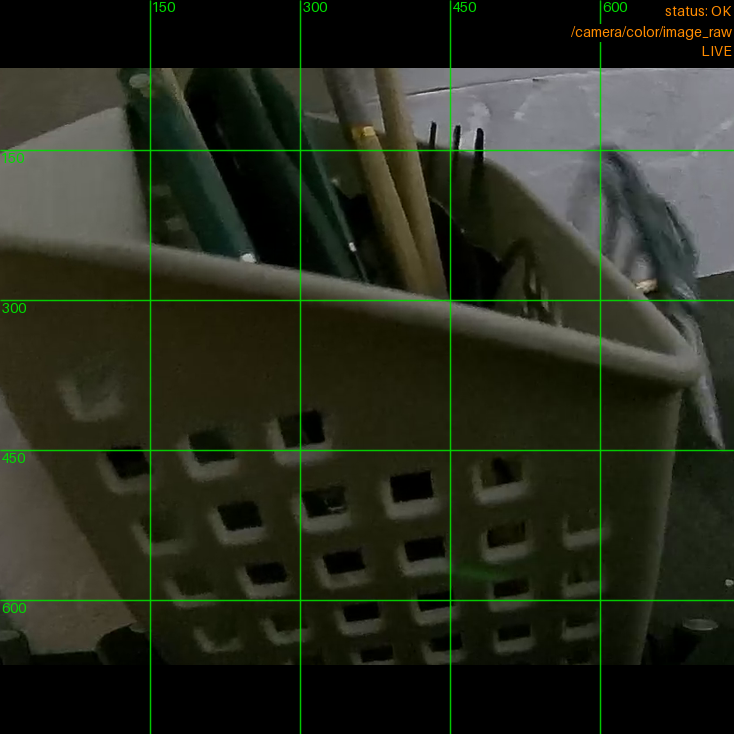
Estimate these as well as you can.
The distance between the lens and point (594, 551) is seventy-four millimetres.
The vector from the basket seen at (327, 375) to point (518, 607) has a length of forty millimetres.
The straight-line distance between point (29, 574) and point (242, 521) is four hundred forty-four millimetres.
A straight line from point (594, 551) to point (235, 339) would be forty-eight millimetres long.
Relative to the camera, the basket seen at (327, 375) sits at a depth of sixty-five millimetres.
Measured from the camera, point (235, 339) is sixty-four millimetres away.
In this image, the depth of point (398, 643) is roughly eighty-two millimetres.
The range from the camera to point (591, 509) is seventy-one millimetres.
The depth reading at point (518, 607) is seventy-nine millimetres.
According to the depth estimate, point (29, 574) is four hundred twenty-nine millimetres from the camera.
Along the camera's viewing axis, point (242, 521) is seventy-seven millimetres out.
